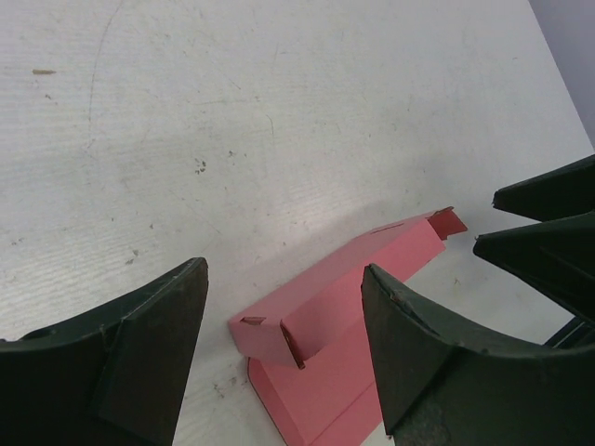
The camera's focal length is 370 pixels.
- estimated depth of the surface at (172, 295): 108mm
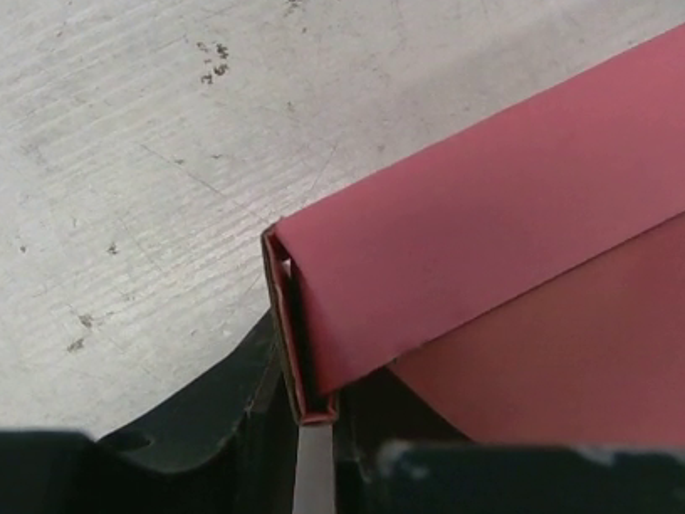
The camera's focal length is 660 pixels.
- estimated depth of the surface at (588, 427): 163mm
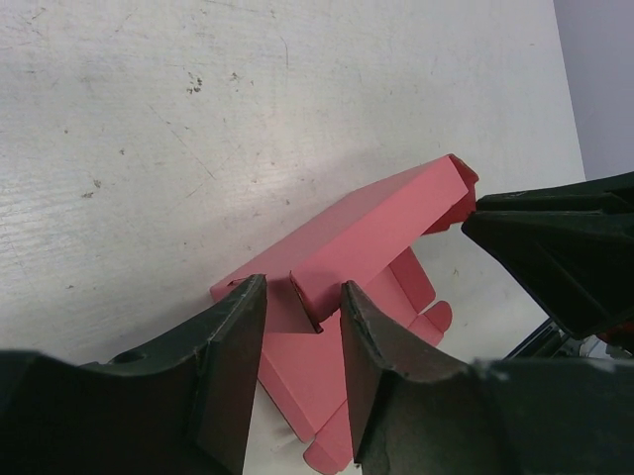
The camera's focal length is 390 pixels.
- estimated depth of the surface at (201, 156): 207mm
